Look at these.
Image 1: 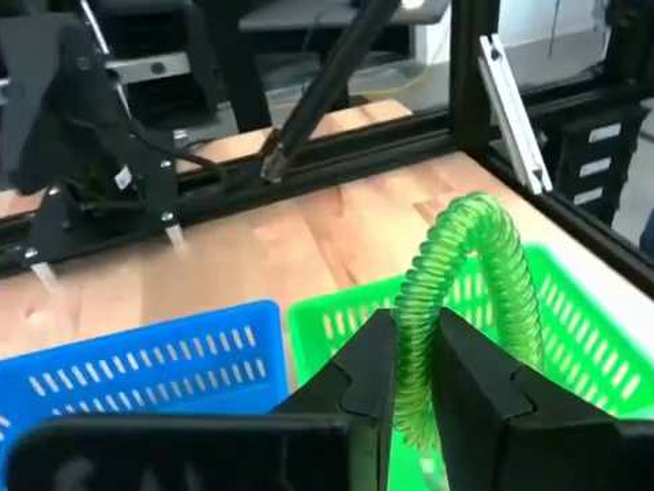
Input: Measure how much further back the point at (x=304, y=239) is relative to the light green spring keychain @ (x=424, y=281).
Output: by 280mm
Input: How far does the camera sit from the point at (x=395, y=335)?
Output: 88mm.
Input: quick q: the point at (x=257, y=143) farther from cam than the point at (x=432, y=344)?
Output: Yes.
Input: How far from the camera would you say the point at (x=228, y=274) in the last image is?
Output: Close to 358mm.
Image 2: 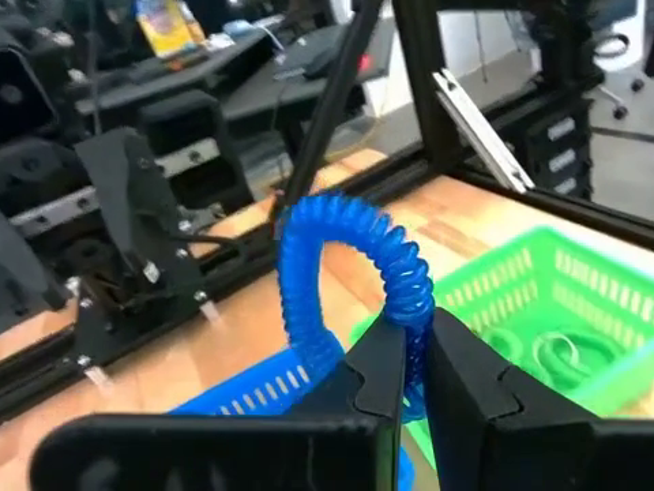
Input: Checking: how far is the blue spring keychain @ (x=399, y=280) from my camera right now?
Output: The blue spring keychain @ (x=399, y=280) sits about 92mm away.
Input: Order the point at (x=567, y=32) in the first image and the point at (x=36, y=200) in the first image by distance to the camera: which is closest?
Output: It looks like the point at (x=36, y=200) in the first image is nearer.
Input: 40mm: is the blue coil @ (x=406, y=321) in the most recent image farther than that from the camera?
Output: Yes.
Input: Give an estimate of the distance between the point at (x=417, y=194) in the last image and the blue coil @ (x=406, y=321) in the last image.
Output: Best guess: 416mm.
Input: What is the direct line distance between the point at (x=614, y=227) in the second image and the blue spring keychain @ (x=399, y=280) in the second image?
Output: Somewhere around 327mm.
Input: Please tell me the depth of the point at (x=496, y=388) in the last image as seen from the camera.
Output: That's 62mm.
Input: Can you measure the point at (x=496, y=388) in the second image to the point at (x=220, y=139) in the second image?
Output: About 230mm, straight-line.
